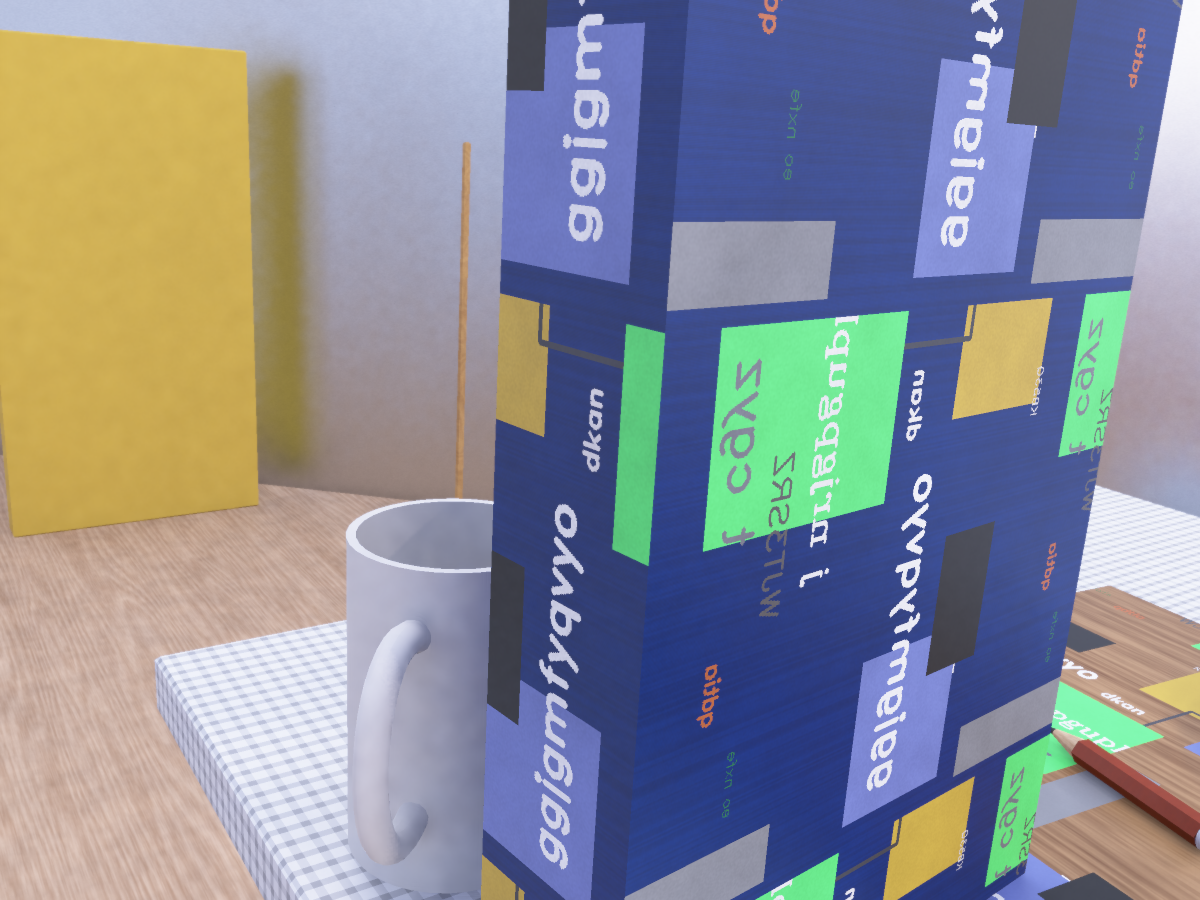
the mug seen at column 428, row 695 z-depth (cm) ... 33.8
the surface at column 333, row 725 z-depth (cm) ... 45.1
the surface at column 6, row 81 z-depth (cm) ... 231.6
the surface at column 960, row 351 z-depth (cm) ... 27.6
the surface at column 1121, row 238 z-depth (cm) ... 31.4
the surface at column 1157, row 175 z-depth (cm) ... 245.1
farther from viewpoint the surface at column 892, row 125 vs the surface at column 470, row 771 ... surface at column 470, row 771
